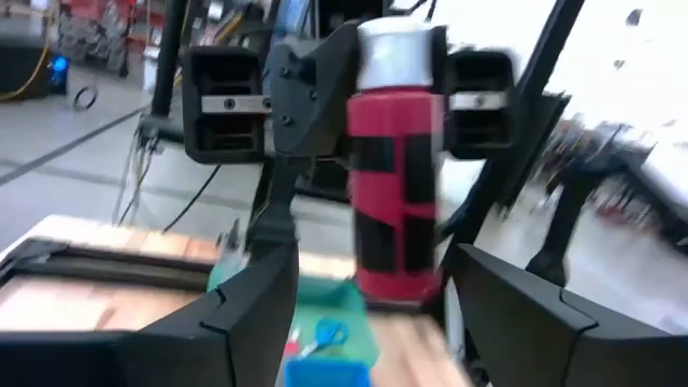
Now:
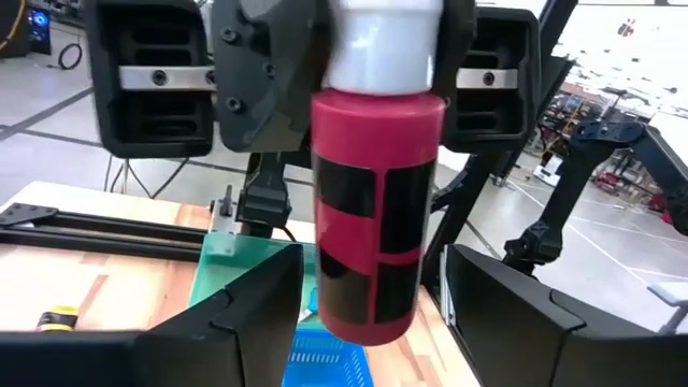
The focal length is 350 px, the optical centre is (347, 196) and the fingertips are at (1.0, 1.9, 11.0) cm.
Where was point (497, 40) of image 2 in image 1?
[484, 73]
